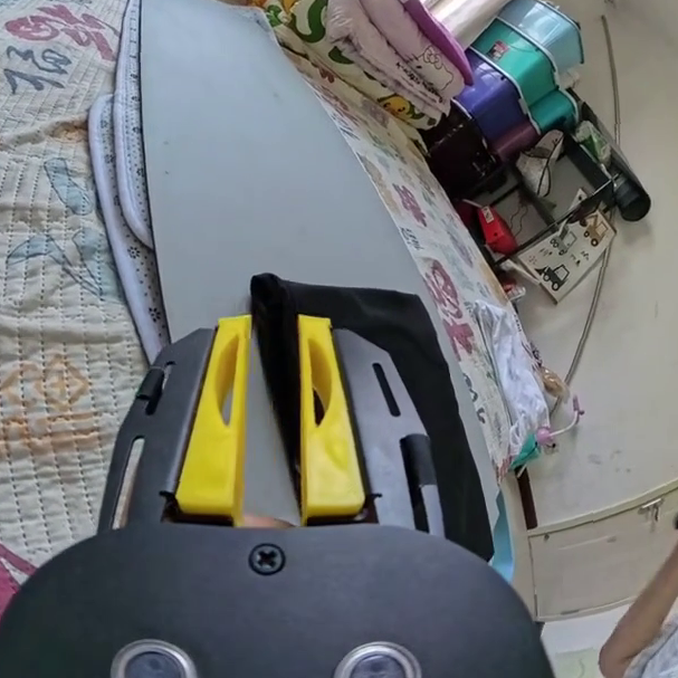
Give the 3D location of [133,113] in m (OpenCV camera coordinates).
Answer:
(-0.234, -0.272, 0.257)

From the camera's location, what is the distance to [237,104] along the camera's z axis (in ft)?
1.375

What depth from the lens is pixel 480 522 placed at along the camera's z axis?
15.58 inches

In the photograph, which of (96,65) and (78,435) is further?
(96,65)

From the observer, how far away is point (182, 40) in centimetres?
39.8

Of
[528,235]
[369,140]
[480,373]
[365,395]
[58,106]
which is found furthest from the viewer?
[528,235]

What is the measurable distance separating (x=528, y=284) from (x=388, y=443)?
2.841 metres

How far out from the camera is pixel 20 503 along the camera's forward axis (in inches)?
4.44

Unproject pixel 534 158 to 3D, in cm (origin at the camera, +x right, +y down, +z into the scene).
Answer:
(155.9, -129.5, 193.0)

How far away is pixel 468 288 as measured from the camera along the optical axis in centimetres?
98.5

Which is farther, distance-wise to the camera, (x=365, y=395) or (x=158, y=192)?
(x=158, y=192)

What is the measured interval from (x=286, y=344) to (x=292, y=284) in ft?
0.231

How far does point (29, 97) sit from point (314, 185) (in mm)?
438

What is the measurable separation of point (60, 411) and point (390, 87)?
1.682 m

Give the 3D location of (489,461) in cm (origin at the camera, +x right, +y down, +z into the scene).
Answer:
(30.7, 24.3, 57.7)

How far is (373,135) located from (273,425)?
1.143 meters

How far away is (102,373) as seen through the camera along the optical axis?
7.14 inches

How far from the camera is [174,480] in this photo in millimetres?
61

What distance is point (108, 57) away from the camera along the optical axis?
26.9cm

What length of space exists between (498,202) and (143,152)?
3006mm

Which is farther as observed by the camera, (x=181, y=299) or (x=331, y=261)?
(x=331, y=261)

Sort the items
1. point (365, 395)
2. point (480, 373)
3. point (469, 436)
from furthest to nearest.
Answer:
1. point (480, 373)
2. point (469, 436)
3. point (365, 395)

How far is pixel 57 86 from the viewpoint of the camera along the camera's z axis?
199mm
